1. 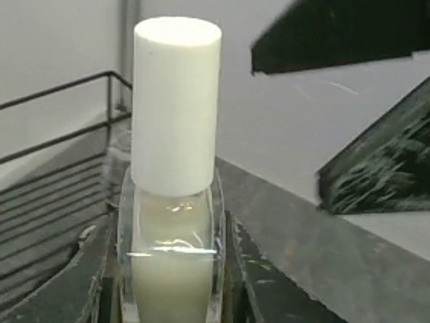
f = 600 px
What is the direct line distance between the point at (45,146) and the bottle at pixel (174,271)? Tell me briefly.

Just about 81.4 cm.

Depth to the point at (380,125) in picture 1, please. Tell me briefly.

14.6 cm from the camera.

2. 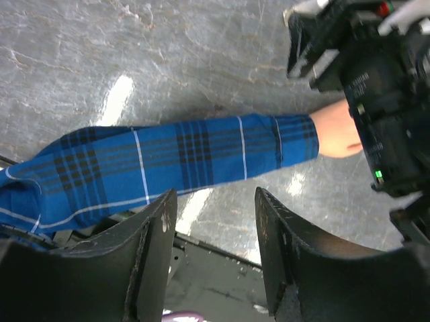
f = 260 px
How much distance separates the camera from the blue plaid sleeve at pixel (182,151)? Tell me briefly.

It's 31.2 cm away.

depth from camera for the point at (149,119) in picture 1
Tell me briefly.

It's 10.6 cm away.

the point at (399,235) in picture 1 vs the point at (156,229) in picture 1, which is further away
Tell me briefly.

The point at (399,235) in picture 1 is further.

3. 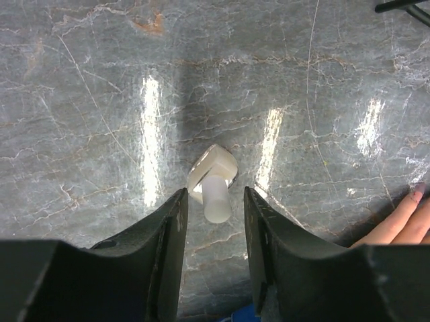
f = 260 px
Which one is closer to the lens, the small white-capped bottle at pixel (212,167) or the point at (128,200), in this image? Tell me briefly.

The small white-capped bottle at pixel (212,167) is closest.

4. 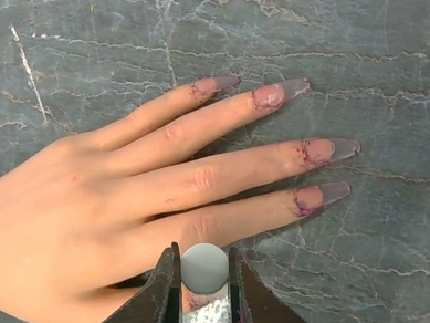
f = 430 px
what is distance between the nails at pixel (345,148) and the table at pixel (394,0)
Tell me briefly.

Approximately 6.3 cm.

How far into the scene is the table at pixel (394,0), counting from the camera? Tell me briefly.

Close to 17.9 cm.

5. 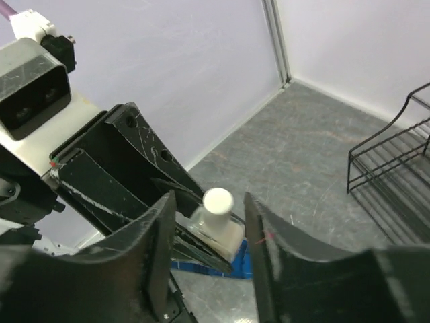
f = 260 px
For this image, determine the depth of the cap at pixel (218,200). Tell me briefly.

Roughly 14.1 cm.

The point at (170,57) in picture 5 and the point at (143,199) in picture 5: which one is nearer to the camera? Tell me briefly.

The point at (143,199) in picture 5, it seems.

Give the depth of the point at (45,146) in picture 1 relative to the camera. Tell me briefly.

88.7 cm, roughly.

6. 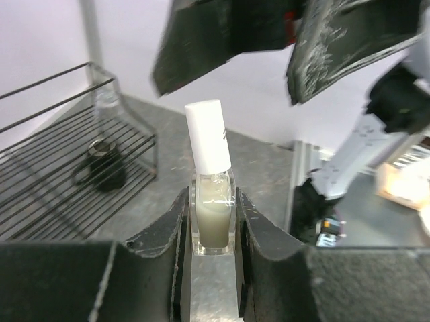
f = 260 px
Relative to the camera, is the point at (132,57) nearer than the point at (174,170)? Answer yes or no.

No.

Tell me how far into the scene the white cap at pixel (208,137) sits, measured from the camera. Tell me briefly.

10.9 cm from the camera.

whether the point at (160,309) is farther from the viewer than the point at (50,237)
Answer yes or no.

No.

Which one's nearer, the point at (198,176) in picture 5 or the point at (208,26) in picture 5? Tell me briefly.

Looks like the point at (208,26) in picture 5.

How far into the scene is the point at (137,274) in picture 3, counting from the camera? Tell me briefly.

Looks like 5.4 cm.

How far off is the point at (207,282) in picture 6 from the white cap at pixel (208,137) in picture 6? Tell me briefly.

It comes to 50.6 cm.

